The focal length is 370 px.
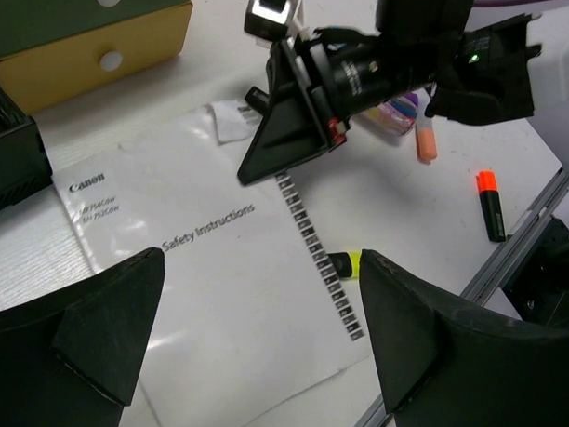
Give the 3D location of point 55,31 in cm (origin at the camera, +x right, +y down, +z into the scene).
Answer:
(-17.1, -13.6, 26.5)

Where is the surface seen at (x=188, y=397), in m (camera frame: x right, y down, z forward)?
(-0.079, 0.152, 0.295)

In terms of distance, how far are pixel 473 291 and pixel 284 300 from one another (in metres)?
0.274

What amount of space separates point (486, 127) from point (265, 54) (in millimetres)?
392

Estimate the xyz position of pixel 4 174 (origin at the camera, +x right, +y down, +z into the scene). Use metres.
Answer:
(-0.200, -0.028, 0.252)

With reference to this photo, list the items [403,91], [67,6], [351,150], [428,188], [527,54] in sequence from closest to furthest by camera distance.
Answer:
[67,6] < [527,54] < [403,91] < [351,150] < [428,188]

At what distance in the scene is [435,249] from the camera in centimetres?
46.7

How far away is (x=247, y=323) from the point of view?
1.086 feet

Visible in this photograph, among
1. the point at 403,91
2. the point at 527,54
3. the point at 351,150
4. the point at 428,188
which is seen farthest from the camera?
the point at 428,188

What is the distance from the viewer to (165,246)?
1.066ft

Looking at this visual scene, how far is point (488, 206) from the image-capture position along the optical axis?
0.524m

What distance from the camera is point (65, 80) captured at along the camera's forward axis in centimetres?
31.1

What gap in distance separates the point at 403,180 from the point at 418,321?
423 millimetres

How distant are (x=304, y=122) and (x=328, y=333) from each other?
195 millimetres

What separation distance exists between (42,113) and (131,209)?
0.122m

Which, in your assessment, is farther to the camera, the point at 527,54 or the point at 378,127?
the point at 378,127

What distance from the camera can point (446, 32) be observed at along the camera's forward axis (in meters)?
0.280

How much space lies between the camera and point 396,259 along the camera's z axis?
0.436 meters

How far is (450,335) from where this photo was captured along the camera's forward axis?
7.3 cm

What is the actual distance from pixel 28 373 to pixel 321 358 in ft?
1.008

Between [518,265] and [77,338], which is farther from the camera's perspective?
[518,265]

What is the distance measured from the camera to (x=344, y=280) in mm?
397

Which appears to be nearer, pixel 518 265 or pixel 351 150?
pixel 351 150
